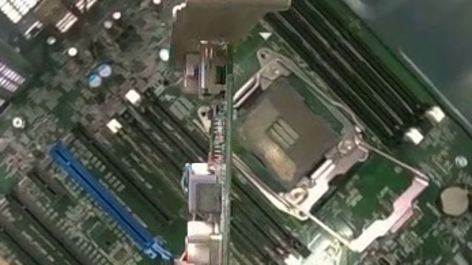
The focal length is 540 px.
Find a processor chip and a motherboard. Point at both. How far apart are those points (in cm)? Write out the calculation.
Processor chip: at (289, 139), depth ≈ 35.9 cm
Motherboard: at (361, 188), depth ≈ 36.0 cm
Offset in the image plane ≈ 5.9 cm
Depth offset = 36.0 − 35.9 = 0.1 cm
Straight-line distance = √(offset in the image plane² + depth offset²) = √(5.9² + 0.1²) = 5.9 cm
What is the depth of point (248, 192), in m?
0.357
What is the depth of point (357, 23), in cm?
35.9
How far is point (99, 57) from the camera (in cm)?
35.6
